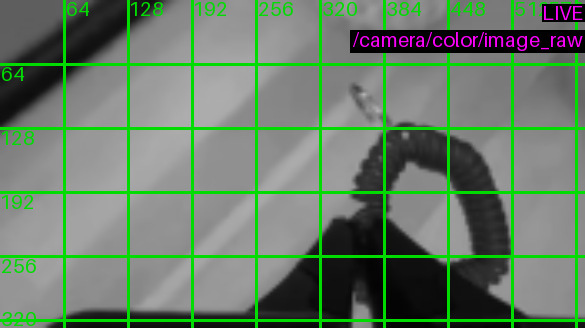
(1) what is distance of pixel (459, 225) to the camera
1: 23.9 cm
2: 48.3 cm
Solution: 1
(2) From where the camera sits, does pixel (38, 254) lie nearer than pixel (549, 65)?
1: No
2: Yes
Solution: 2
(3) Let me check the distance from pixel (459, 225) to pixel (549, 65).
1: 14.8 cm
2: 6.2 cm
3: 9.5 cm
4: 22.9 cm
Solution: 1
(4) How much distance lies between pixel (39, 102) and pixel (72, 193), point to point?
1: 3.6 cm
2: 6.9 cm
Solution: 2
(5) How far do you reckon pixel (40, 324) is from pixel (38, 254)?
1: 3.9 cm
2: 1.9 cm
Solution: 1
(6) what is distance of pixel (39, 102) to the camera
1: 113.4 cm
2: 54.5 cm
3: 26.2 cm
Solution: 3
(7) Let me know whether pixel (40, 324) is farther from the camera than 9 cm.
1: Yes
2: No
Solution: 1
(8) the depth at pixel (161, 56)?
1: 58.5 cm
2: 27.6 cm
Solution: 2
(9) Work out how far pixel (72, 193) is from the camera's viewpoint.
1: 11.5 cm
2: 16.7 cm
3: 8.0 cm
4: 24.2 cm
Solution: 4
